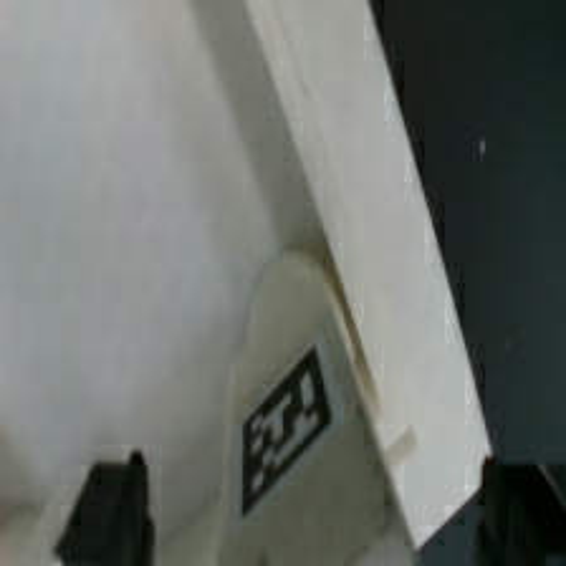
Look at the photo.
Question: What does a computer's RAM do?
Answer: Holds data temporarily

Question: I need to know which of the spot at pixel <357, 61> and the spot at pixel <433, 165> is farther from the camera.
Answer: The spot at pixel <433, 165> is the farther one.

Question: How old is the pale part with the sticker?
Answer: Can't tell from the photo

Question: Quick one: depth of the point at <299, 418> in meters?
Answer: Roughly 0.083 metres.

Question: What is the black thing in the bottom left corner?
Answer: Probably a gripper finger

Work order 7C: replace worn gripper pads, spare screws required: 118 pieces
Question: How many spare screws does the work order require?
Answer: The work order requires 118 pieces.

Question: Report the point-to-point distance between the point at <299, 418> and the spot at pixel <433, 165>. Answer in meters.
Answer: It's about 0.085 metres.

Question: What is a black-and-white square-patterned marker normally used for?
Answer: Helping cameras track position

